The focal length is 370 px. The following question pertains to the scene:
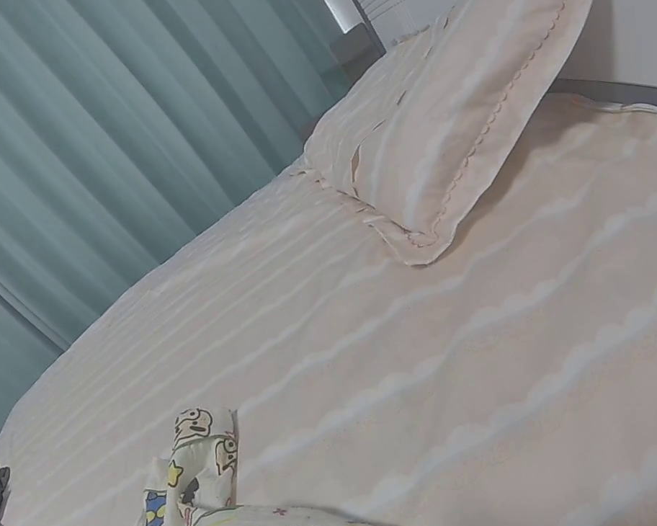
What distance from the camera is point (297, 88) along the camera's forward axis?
4.735 ft

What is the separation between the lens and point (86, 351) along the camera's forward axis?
986 mm

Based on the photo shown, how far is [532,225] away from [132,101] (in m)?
1.43

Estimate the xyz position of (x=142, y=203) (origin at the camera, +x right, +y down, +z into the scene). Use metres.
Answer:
(-0.725, -0.258, 1.411)

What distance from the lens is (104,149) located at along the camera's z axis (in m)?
1.31

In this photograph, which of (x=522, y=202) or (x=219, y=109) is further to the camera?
(x=219, y=109)

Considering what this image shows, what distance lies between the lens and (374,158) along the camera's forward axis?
474 millimetres

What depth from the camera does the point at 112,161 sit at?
132.9 cm

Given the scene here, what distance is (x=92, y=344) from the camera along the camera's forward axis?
39.66 inches

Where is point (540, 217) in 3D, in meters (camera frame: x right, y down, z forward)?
(0.198, -0.051, 0.329)

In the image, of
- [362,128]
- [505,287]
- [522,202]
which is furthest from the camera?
[362,128]

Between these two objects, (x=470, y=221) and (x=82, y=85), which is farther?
(x=82, y=85)

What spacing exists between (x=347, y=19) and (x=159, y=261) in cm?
115.9

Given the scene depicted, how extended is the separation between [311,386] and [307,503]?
0.357 ft

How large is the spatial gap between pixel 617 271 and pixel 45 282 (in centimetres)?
184.1

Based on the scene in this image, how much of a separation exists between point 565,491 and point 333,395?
0.19m

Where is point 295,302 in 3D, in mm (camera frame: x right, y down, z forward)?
(-39, 47, 443)

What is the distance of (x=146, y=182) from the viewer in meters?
1.39

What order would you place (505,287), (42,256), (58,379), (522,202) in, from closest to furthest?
(505,287) → (522,202) → (58,379) → (42,256)

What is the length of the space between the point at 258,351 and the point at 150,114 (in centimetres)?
126.1

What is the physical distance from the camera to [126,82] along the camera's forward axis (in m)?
1.25

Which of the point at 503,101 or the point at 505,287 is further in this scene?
the point at 503,101

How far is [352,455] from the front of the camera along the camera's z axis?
0.23m
